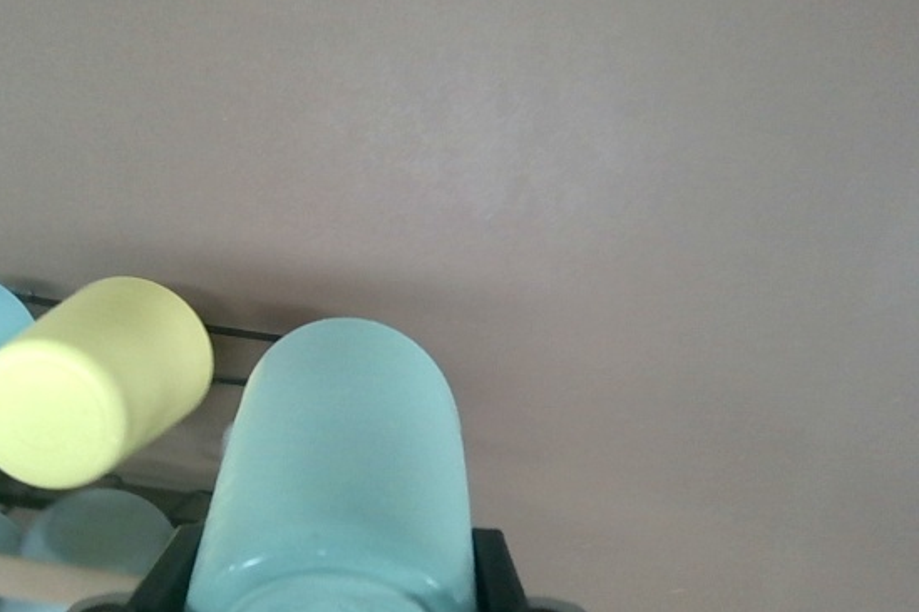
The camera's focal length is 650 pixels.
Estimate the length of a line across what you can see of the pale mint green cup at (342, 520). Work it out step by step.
Actual size ≈ 5.5 cm
Endpoints: (206, 520), (469, 520)
Size in pixels = 469 − 206 = 263 px
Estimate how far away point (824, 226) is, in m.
0.38
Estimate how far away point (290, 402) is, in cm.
15.9
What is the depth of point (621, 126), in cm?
36.5
